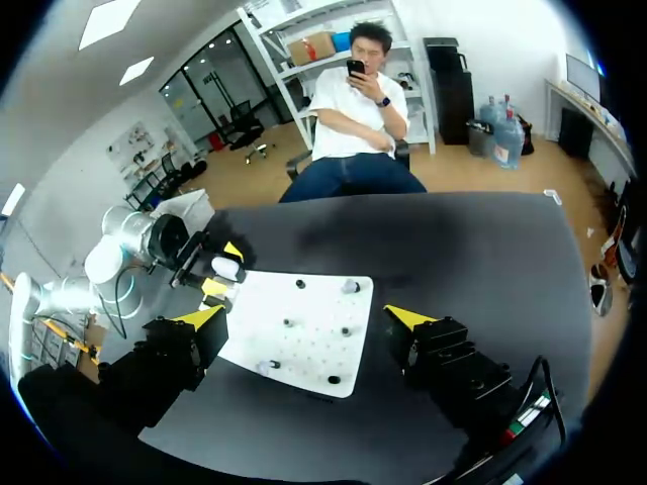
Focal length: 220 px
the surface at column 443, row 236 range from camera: 10.8 inches
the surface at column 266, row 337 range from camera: 10.6 inches
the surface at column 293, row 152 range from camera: 99.0 inches
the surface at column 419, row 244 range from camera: 11.2 inches
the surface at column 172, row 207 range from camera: 26.7 inches
